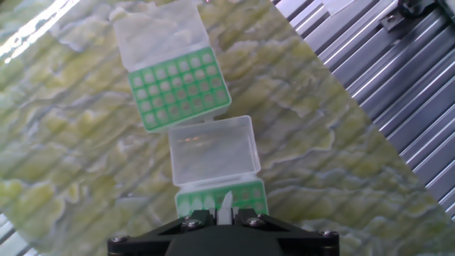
<question>Please tell me how long the grid at pixel (x=179, y=89) is.</question>
<answer>0.121 m</answer>
<question>How much is the width of the grid at pixel (x=179, y=89)?</question>
<answer>0.085 m</answer>
